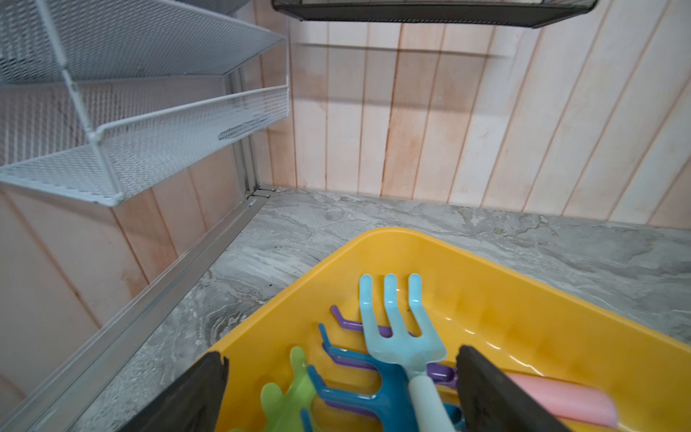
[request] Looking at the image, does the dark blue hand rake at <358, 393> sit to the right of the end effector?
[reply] Yes.
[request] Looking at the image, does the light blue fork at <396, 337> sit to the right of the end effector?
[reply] Yes.
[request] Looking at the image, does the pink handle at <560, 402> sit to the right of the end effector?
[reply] Yes.
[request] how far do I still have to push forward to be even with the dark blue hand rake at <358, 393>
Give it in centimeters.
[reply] 4.6 centimeters more.
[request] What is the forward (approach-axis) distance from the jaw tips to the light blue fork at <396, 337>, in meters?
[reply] 0.083 meters or so.
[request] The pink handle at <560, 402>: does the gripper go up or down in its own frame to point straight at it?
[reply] For pointing at the pink handle at <560, 402>, the required vertical shift in the gripper's own frame is down.
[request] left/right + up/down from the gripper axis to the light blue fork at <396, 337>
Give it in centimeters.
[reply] Move 5.0 centimeters to the right and 9.2 centimeters down.
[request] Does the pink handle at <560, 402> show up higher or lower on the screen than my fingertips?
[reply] The pink handle at <560, 402> is lower in the image.
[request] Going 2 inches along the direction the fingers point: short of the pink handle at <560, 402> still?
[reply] No.
